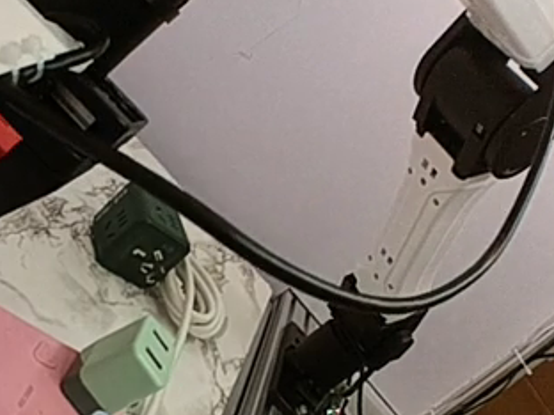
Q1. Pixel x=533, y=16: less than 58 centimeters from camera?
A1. Yep.

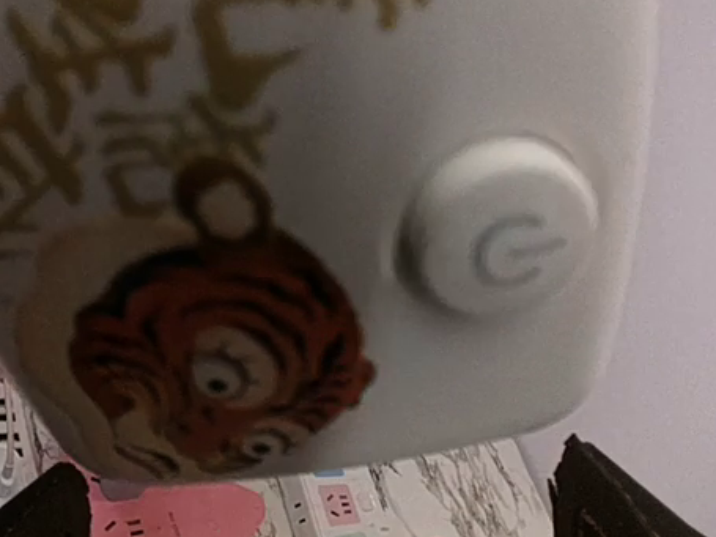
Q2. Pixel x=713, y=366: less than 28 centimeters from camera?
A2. Nope.

